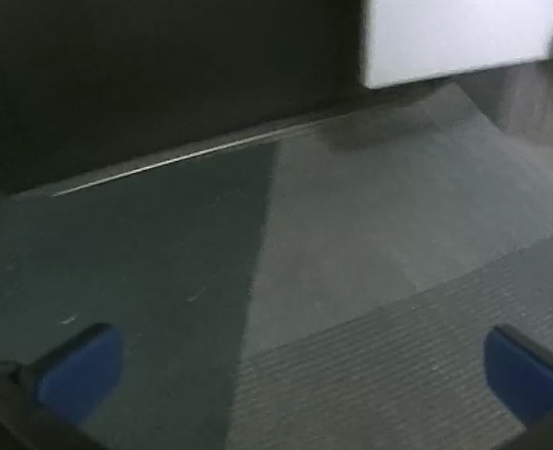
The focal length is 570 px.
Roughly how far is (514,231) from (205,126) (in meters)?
0.514

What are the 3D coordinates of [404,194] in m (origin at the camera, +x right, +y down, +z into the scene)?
(0.192, -0.045, 0.844)

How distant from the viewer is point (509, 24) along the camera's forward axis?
788 mm

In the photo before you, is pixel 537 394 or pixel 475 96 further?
pixel 475 96

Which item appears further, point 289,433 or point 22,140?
point 22,140

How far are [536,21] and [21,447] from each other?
3.033ft

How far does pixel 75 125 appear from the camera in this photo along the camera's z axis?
32.99 inches

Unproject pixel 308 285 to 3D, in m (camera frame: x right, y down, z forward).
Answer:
(0.040, 0.078, 0.732)

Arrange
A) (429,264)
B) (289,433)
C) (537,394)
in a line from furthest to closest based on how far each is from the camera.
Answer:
(429,264) → (289,433) → (537,394)

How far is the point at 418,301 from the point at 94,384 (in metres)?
0.621

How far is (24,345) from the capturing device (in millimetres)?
674

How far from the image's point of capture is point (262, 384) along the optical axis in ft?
2.064

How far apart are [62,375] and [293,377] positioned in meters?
0.547

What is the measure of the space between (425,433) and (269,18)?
2.054 feet

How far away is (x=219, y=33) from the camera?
0.823 m

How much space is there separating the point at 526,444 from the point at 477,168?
34.07 inches

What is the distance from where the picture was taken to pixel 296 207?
0.837 meters

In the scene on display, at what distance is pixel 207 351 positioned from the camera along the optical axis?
66.3 centimetres

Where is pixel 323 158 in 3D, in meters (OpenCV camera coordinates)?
(0.075, -0.107, 0.913)

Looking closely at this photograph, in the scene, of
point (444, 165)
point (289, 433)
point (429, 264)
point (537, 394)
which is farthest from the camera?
point (444, 165)

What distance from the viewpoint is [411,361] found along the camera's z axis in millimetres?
639

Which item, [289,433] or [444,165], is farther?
[444,165]

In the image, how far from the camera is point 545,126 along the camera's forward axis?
96.3cm
